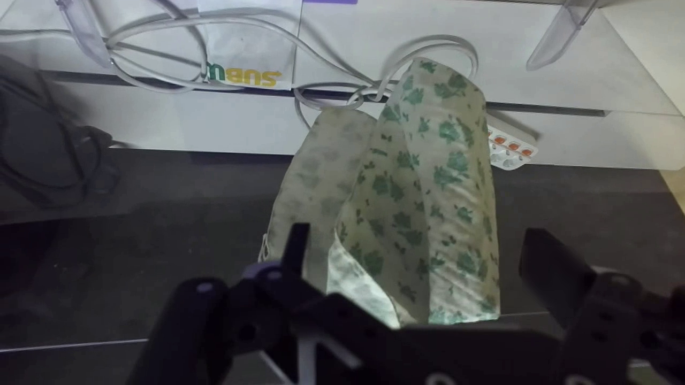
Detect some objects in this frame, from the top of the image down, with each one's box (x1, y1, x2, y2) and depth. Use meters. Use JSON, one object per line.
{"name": "white cable", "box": [0, 0, 478, 128], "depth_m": 0.602}
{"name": "pill blister pack", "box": [487, 115, 538, 171], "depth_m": 0.734}

